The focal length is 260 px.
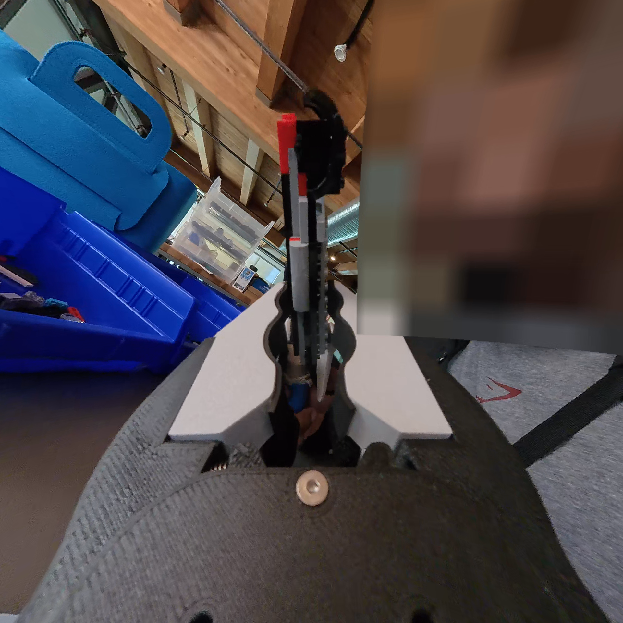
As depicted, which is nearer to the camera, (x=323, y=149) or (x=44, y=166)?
(x=323, y=149)

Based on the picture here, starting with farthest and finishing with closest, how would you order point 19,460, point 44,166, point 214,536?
point 44,166, point 19,460, point 214,536

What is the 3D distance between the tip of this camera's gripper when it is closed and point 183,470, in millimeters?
112

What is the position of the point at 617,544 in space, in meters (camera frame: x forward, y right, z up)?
(0.143, 0.168, -0.128)

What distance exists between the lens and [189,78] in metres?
3.278

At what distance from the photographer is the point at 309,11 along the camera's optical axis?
2.450 meters

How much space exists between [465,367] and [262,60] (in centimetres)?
383.0

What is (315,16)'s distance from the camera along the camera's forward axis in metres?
2.460

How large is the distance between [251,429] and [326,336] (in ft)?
0.262

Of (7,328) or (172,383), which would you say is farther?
(7,328)

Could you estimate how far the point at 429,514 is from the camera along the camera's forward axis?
4.7 cm

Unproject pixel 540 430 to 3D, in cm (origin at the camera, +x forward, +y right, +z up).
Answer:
(19.2, 16.8, -8.7)

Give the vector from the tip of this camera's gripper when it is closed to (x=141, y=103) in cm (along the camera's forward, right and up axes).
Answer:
(27.6, -27.9, 32.5)

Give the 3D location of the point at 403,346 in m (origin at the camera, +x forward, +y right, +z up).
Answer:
(0.089, 0.031, -0.012)

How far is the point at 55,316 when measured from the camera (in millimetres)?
278

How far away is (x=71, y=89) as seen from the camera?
40.5 centimetres

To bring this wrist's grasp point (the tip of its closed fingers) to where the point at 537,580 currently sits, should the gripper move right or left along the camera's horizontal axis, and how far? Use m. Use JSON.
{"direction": "right", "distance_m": 0.034}

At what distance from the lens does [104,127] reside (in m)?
0.429

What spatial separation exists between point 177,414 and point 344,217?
3.676 m

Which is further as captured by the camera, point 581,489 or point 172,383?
point 581,489

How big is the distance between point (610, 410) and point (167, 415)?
26.0cm

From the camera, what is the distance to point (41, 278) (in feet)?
1.105

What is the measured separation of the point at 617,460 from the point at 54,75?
2.503 feet

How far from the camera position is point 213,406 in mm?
70

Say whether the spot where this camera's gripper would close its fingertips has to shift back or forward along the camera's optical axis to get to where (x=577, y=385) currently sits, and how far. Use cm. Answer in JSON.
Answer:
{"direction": "forward", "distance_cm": 3.8}

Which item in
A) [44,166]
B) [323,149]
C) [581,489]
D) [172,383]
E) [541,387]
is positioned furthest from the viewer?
[44,166]
